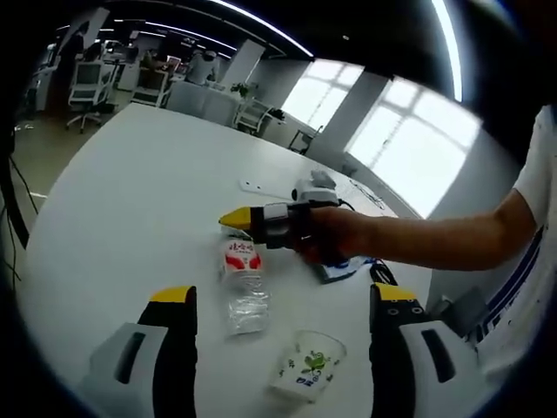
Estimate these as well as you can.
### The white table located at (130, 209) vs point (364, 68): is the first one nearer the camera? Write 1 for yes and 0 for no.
1

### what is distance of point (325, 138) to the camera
approx. 3.2 m

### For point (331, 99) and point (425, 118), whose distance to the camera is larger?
point (331, 99)

